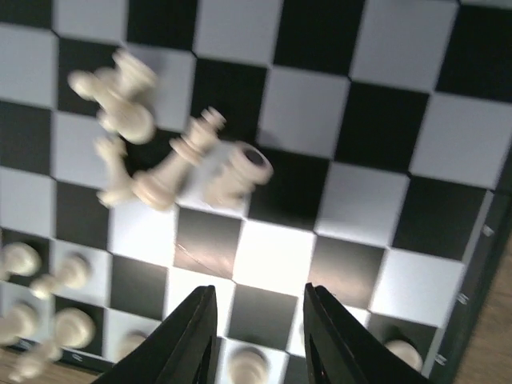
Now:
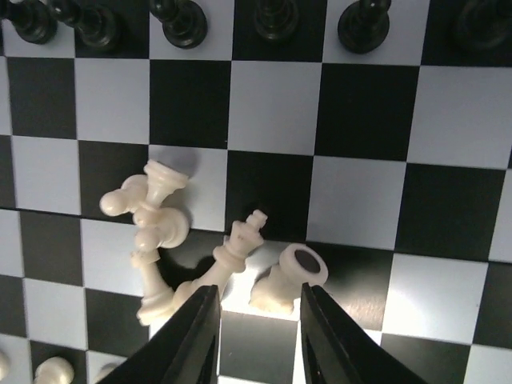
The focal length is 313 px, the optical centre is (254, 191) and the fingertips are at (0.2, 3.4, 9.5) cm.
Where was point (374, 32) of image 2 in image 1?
out of view
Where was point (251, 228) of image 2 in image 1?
[208, 125]
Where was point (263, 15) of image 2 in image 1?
out of view
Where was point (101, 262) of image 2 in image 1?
[70, 154]
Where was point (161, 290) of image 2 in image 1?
[123, 177]
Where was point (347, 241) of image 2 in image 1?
[292, 147]
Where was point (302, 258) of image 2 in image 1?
[251, 156]
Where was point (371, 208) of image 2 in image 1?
[316, 118]
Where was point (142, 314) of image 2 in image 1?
[104, 196]
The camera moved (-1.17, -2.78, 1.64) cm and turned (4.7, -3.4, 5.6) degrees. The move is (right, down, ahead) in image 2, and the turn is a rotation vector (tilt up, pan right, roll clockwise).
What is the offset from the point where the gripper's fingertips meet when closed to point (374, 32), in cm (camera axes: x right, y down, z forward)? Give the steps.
Same point in image 1: out of view, so can't triangulate
Estimated depth ≈ 9.5 cm
Right of the camera = (x - centre x) * depth / focal length = (374 - 254) * 9.5 / 313 = 3.6 cm
Down from the camera = (y - centre y) * depth / focal length = (32 - 191) * 9.5 / 313 = -4.8 cm
Offset = (right, down, depth) - fingertips = (3.6, -4.8, 9.5) - (0.2, 3.4, 9.5) = (3.4, -8.2, 0.0) cm
Would the fingertips close on that exact spot? no
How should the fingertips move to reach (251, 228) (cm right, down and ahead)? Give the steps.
Same point in image 1: (208, 125)
Lens distortion: small
With the camera's turn undone = (208, 125) rotated by (-4.7, 3.4, -5.6) degrees = (222, 156)
Parallax in y = 156 - 228 = -72 px
Pixels from centre = 156 - 191 = -35 px
Depth = (focal length * move down - pixels from centre * move ahead) / parallax = (313 * (-2.78) - (-35) * 1.64) / (-72) = (-870.14 - (-57.4)) / (-72) = -812.74 / (-72) = 11.3 cm
Right of the camera = (x - centre x) * depth / focal length = (251 - 254) * 11.3 / 313 = -0.1 cm
Down from the camera = (y - centre y) * depth / focal length = (228 - 191) * 11.3 / 313 = 1.3 cm
Offset = (right, down, depth) - fingertips = (-0.1, 1.3, 11.3) - (0.2, 3.4, 9.5) = (-0.3, -2.1, 1.8) cm
Would the fingertips close on that exact spot? no
